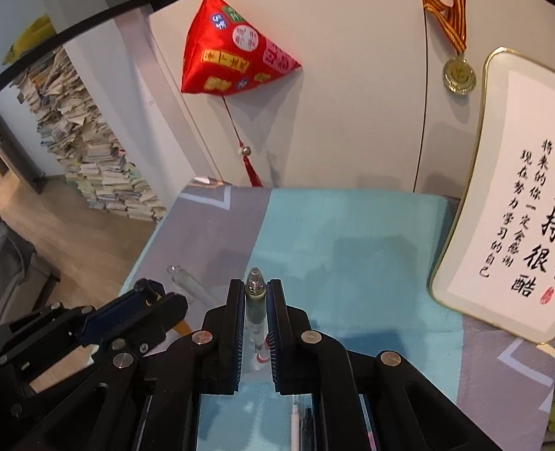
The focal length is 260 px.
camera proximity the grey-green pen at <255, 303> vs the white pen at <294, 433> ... the grey-green pen
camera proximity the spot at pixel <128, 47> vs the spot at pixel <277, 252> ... the spot at pixel <277, 252>
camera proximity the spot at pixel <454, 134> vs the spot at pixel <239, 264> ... the spot at pixel <239, 264>
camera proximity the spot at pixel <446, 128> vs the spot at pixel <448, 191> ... the spot at pixel <446, 128>
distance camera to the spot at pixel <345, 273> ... 272 millimetres
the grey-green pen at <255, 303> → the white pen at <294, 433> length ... 164 millimetres
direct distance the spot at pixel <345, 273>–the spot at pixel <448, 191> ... 423 millimetres
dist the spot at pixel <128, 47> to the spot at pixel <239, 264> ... 482 millimetres
